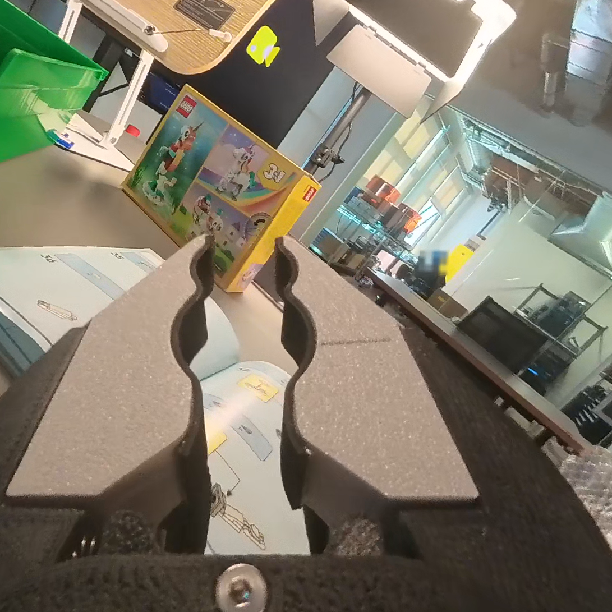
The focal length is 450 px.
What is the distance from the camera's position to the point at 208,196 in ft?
1.501

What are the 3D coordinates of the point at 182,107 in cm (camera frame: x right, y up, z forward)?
(-14.4, 22.2, 47.4)

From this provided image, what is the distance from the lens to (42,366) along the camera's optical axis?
8.0 cm

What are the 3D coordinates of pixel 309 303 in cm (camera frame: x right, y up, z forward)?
(-0.1, 0.1, 10.4)

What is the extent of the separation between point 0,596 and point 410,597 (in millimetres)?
46

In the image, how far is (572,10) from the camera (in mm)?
3778

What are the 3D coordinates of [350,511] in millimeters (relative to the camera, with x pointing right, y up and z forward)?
(5, -30, 71)

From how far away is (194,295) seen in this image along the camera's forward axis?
0.335 feet

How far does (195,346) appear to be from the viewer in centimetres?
10.7

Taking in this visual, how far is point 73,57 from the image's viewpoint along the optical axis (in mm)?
447

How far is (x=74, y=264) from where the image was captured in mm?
257

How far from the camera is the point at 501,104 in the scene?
16.340 feet

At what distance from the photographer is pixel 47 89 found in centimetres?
31.4
